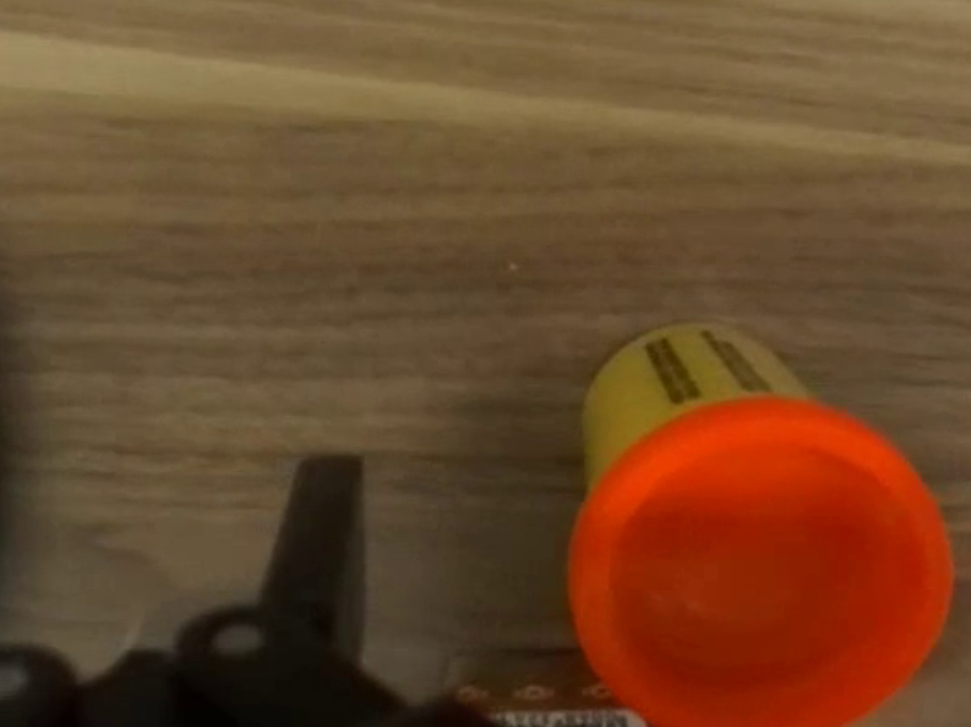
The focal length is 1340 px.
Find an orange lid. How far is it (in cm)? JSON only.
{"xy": [764, 570], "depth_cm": 18.0}
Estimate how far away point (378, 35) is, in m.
0.208
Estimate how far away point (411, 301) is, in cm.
22.3
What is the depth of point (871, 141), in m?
0.215
